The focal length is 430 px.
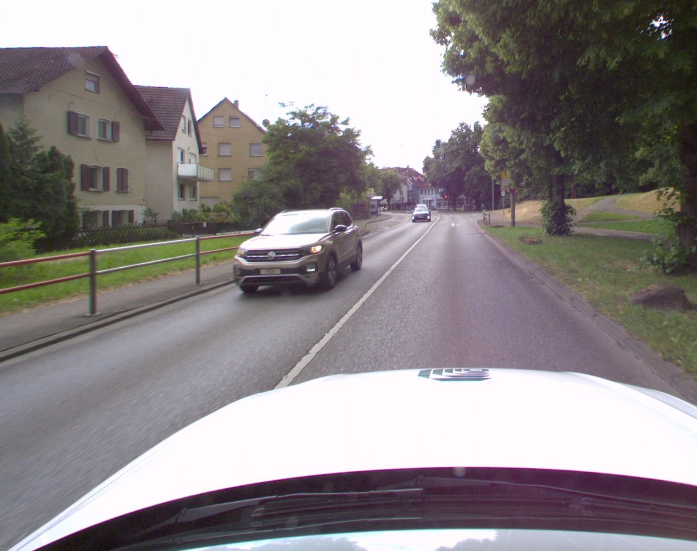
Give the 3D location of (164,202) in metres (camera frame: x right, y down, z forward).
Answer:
(-12.51, -5.40, 34.18)

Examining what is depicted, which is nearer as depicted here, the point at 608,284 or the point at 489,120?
the point at 608,284

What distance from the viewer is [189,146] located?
3857 centimetres

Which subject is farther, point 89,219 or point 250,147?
point 250,147

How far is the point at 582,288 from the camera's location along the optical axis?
6.37 m

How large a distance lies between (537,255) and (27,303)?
10.1 metres

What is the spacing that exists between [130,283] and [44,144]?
1760cm

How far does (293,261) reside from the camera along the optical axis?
8.73 meters

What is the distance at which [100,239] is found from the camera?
80.7 ft

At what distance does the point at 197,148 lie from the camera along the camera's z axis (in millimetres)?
41324

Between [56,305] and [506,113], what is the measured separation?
930 cm

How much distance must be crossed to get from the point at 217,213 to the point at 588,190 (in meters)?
48.9

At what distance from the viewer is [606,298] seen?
17.6ft

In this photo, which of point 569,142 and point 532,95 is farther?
point 569,142

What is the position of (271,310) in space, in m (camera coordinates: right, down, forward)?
(-1.05, 0.48, 7.09)

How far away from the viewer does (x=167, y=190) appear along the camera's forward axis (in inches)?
1340

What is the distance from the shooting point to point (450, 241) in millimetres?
17801

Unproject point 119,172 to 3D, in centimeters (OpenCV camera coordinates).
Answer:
(-1262, -598, 2782)

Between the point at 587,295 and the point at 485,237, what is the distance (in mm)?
13727

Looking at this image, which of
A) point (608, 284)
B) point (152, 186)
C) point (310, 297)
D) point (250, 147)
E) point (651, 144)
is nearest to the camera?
point (608, 284)

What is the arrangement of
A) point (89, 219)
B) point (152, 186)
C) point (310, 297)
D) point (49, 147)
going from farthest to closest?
point (152, 186), point (89, 219), point (49, 147), point (310, 297)

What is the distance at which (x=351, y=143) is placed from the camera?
26.4 m

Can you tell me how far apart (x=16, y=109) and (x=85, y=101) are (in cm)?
348
